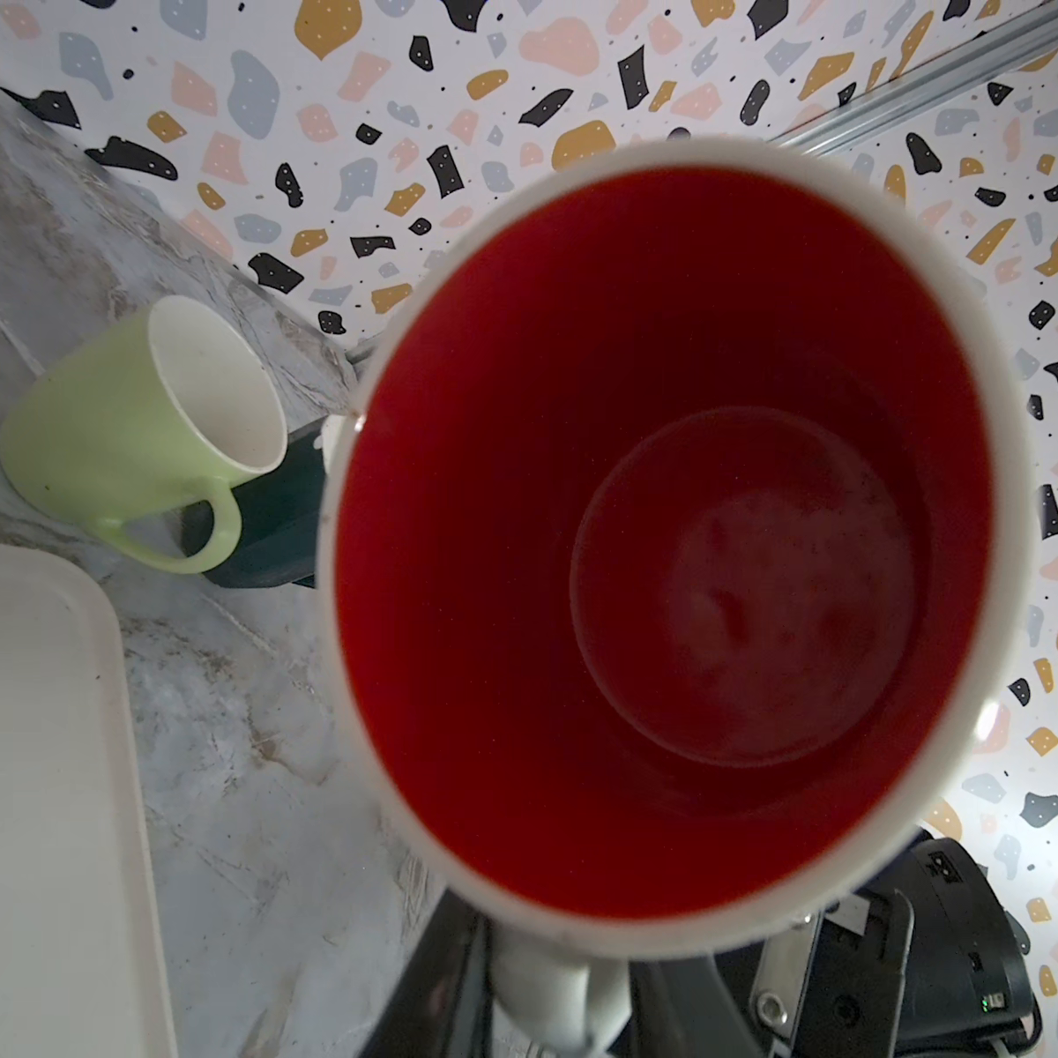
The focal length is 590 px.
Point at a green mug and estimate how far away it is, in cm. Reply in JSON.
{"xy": [151, 420], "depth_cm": 25.1}
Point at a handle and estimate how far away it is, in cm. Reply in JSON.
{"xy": [227, 519], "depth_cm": 27.4}
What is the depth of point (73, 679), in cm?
27.2
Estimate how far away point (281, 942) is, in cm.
33.8
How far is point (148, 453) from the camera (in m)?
0.258
